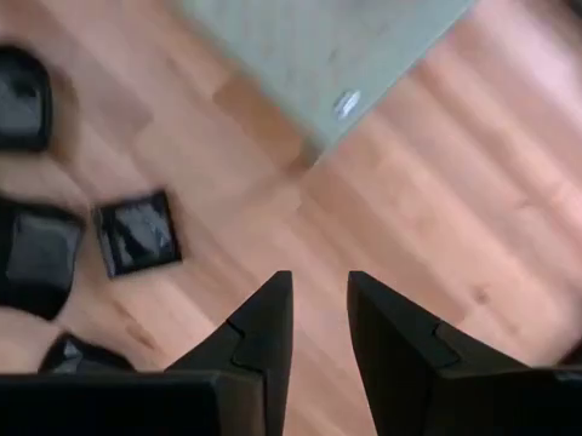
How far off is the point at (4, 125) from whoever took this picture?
Approx. 29.6 cm.
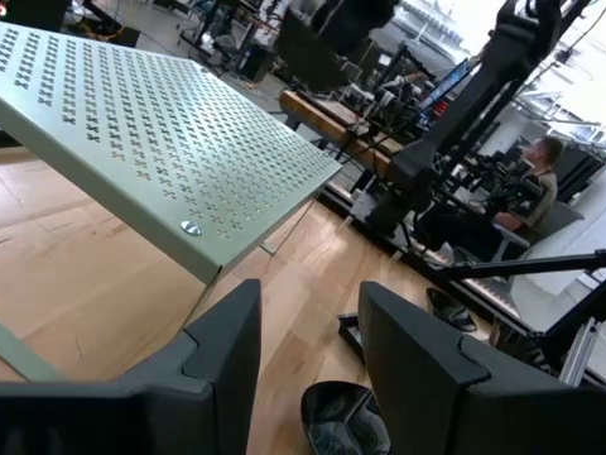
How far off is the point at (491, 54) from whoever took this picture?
Approx. 66.1 cm.
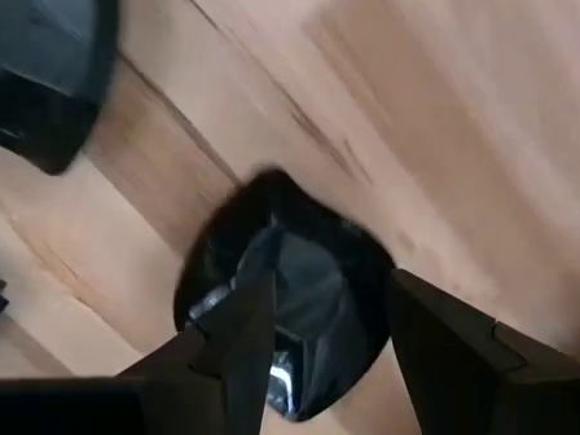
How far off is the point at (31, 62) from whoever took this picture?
Approx. 13.3 cm.
